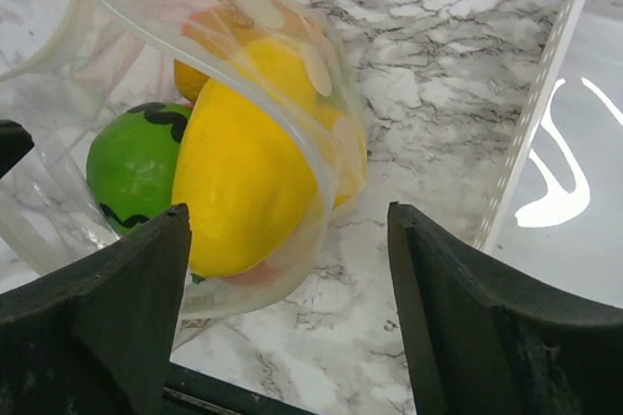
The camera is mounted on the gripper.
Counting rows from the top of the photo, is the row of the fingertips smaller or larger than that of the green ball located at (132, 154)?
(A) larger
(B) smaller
A
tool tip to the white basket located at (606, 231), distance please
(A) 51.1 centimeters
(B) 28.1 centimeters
B
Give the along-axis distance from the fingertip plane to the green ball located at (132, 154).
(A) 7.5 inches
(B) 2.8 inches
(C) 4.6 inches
B
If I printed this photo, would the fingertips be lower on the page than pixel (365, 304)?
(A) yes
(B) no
B
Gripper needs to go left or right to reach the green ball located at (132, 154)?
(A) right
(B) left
B
